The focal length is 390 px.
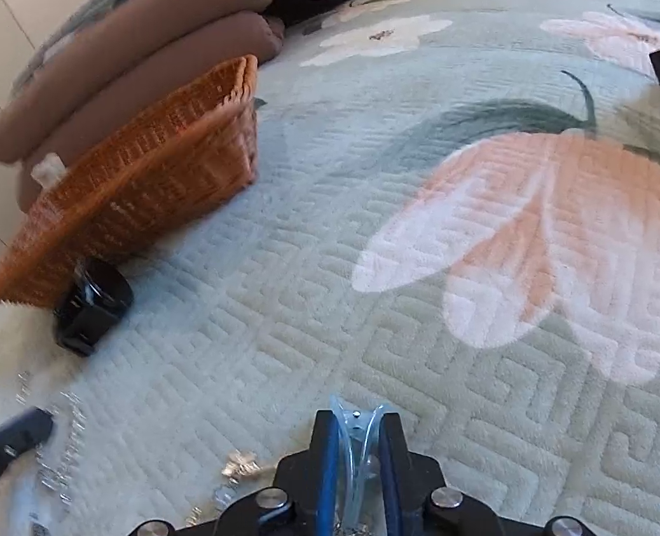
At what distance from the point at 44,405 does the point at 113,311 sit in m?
0.100

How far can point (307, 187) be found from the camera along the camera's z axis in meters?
0.234

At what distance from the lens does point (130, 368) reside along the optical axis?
0.635 ft

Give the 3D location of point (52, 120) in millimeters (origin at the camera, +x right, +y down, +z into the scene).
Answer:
(-513, -293, 552)

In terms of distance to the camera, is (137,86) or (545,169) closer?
(545,169)

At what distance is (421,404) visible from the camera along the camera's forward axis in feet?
0.399

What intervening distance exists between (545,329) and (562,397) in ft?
0.085

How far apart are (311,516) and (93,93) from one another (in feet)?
2.412

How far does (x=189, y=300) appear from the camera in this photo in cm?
20.9

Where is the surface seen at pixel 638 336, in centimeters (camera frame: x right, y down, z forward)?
(10.7, 2.0, 10.4)

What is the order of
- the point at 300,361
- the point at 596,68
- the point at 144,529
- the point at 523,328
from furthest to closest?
the point at 596,68
the point at 300,361
the point at 523,328
the point at 144,529

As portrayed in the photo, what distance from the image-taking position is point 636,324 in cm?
10.6

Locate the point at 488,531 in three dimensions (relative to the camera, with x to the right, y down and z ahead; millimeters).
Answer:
(30, 50, 57)

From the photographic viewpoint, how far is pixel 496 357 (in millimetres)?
122

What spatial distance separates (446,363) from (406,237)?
0.066 m

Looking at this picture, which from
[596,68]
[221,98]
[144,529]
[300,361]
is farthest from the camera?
[221,98]

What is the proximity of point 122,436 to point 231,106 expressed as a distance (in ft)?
0.608

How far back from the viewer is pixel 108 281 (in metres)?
0.221

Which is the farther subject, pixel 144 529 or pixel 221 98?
pixel 221 98

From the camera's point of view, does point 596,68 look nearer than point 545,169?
No

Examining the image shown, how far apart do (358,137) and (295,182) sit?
0.177ft

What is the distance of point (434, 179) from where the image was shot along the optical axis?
195 millimetres

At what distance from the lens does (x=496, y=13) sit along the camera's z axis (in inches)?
15.65
